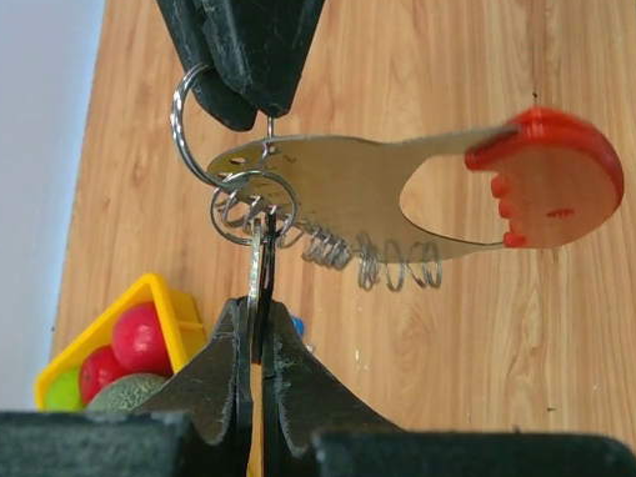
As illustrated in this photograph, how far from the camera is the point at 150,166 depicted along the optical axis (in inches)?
26.79

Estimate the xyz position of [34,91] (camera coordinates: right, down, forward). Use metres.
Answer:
(-0.420, -0.218, 0.762)

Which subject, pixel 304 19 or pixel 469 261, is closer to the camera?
pixel 304 19

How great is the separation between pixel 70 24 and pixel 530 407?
0.83m

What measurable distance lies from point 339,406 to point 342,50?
0.50m

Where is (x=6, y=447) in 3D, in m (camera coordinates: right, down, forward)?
(-0.019, 0.013, 0.030)

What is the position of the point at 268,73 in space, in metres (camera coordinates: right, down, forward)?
(-0.009, -0.030, 0.097)

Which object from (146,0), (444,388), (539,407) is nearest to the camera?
(539,407)

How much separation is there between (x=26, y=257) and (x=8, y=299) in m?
0.06

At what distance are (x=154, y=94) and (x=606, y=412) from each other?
617 mm

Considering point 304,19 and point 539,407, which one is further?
point 539,407

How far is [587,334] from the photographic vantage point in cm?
36.5

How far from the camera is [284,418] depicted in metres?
0.07

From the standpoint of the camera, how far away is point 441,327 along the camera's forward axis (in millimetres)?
419

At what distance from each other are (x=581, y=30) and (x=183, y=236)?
42.7 cm

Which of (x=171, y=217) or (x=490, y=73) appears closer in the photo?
(x=490, y=73)

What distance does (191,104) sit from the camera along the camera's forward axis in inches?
25.91

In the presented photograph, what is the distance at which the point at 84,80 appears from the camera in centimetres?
83.2

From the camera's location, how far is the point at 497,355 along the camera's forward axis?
0.39 metres

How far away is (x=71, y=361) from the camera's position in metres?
0.59

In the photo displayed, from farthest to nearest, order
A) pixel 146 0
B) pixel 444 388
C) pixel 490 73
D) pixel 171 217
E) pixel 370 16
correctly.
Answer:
pixel 146 0 > pixel 171 217 > pixel 370 16 > pixel 490 73 > pixel 444 388

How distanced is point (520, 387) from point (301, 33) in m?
0.34

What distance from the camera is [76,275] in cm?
72.7
